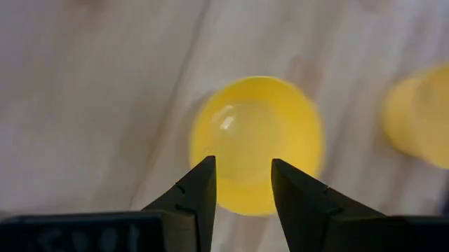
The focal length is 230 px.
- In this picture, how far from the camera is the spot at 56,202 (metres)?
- It's roughly 0.212 metres from the lens.
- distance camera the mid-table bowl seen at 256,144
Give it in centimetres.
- 23.6 centimetres or so.
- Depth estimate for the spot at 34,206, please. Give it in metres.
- Somewhere near 0.207 metres.
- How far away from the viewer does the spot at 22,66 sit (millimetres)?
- Maybe 205 millimetres.
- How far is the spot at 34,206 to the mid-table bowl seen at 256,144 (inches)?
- It comes to 8.6 inches.
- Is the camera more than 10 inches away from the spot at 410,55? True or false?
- True.
